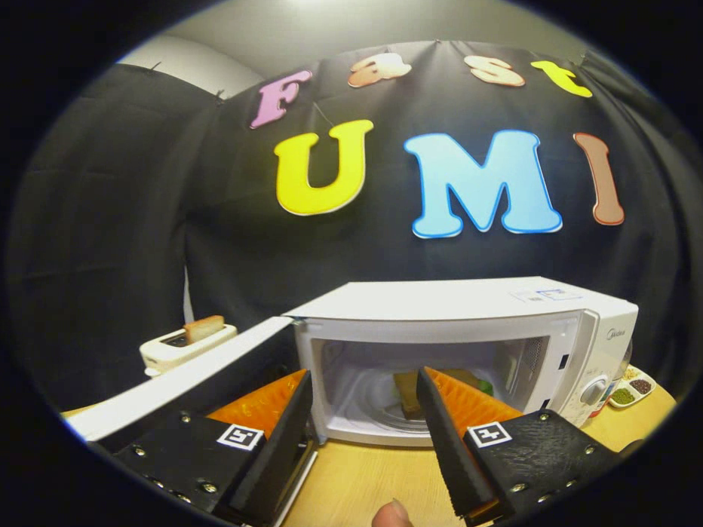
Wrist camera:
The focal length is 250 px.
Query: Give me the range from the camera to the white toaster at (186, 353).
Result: 306 millimeters
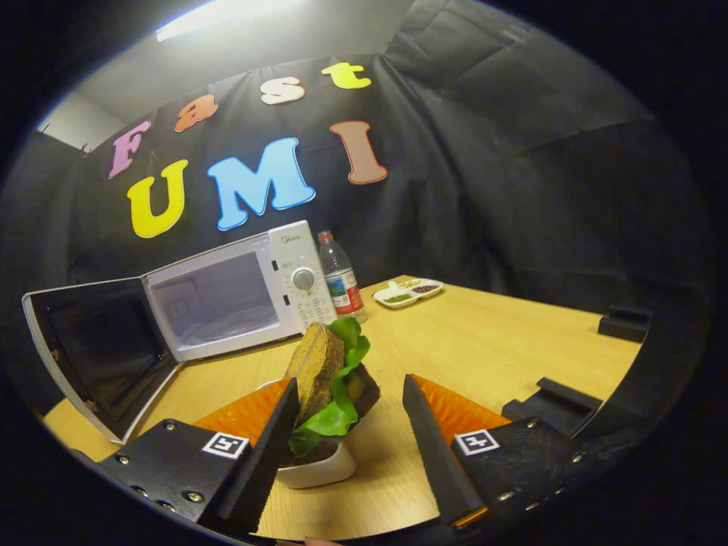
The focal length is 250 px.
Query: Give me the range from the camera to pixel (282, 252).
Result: 422 millimeters
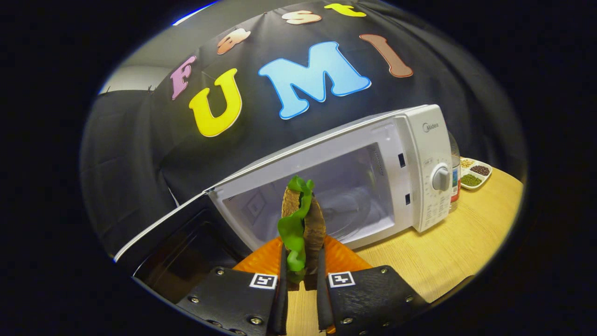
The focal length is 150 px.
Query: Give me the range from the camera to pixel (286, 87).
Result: 460 millimeters
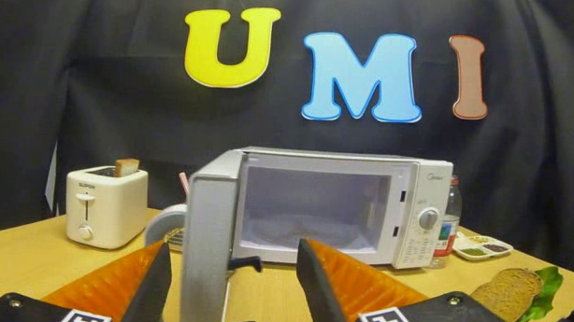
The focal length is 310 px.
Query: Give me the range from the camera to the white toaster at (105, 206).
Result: 479 millimeters
